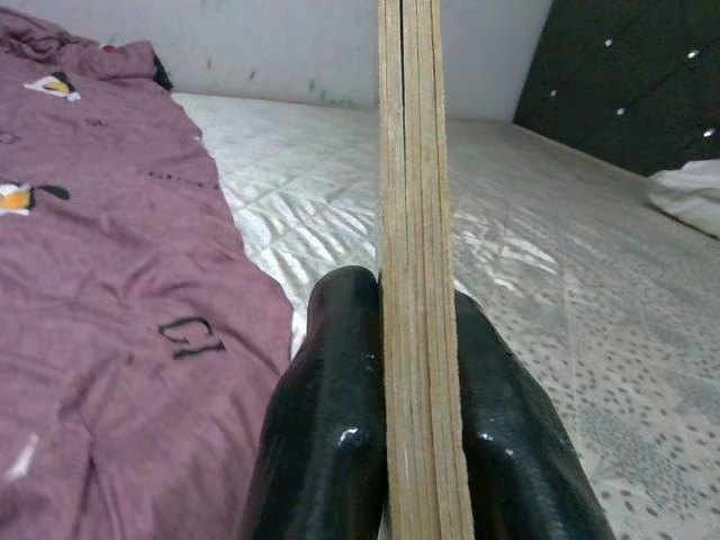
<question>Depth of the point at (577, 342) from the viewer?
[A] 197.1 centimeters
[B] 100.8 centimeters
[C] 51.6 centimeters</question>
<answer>C</answer>
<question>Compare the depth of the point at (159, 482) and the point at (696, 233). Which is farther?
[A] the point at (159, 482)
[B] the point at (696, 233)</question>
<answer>B</answer>
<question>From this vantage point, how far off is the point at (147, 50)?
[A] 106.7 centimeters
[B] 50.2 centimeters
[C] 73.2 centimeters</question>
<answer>A</answer>
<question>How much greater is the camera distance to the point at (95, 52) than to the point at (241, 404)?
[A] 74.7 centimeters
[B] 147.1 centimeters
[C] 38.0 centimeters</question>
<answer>A</answer>
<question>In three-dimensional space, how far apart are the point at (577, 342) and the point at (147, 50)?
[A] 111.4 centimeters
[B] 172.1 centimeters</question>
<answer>A</answer>
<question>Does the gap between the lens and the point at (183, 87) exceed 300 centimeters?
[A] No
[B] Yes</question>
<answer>A</answer>
